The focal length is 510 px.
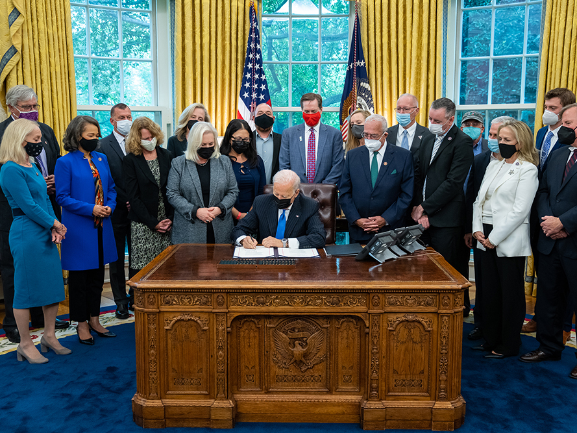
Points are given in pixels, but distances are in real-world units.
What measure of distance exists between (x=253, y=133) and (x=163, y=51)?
2.33 metres

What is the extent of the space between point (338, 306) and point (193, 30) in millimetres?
4156

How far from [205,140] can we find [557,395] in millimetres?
2715

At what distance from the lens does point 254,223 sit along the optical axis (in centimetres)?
333

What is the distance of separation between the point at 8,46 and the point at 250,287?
12.5 ft

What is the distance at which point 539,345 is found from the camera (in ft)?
11.8

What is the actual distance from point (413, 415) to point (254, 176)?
213 centimetres

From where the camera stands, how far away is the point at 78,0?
5.47m

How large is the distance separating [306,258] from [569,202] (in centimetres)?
167

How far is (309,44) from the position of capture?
6003 mm

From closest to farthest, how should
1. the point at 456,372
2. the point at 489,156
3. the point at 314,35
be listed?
the point at 456,372 → the point at 489,156 → the point at 314,35

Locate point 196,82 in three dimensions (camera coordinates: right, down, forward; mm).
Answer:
(-1005, -1468, 5637)

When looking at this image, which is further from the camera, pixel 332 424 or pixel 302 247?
pixel 302 247

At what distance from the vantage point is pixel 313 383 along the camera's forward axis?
101 inches

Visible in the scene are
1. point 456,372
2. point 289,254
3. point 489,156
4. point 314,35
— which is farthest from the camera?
point 314,35

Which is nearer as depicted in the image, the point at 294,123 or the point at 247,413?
the point at 247,413

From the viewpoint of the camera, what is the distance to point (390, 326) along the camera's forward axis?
2441mm

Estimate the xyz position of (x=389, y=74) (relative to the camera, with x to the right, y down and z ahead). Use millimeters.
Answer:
(1111, -1552, 5606)

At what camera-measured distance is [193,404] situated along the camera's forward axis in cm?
252

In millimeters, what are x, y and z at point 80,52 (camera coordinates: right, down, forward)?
(-2205, -1738, 5516)

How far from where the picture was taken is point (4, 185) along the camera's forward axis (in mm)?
3205

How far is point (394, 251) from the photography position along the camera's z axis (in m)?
2.93

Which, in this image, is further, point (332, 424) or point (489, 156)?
point (489, 156)
